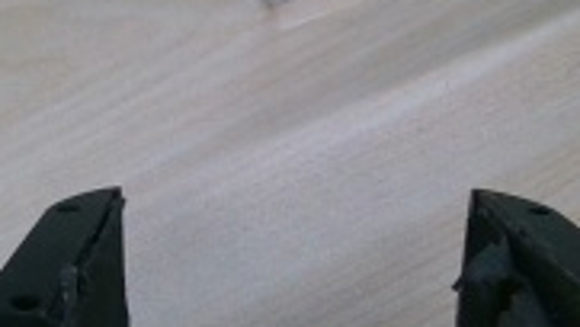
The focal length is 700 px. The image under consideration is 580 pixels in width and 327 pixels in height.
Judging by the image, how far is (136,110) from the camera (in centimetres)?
15.6

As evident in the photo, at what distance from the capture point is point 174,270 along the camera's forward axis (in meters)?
0.14

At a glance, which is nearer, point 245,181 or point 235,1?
point 245,181

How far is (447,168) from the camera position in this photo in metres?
0.15

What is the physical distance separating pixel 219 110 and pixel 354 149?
31 mm

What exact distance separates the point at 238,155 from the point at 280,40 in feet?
0.11

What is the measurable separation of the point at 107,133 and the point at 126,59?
2.1 cm

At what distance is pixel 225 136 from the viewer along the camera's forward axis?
0.505ft

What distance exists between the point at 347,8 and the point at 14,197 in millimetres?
91

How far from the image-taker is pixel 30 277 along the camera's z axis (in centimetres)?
7.2

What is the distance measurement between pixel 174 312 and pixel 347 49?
7.6cm

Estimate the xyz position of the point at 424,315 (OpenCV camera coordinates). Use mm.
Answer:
(26, 30, 136)

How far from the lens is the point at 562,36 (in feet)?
0.57

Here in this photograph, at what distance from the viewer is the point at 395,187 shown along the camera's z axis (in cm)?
15.0

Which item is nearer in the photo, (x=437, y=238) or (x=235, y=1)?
(x=437, y=238)

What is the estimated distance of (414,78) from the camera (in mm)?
166

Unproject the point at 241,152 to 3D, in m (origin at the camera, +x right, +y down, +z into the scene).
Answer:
(-0.011, -0.002, 0.152)

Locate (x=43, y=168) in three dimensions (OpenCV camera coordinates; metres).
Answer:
(-0.053, 0.001, 0.147)

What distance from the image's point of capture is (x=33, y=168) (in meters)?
0.15

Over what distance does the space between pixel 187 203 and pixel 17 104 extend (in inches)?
1.85
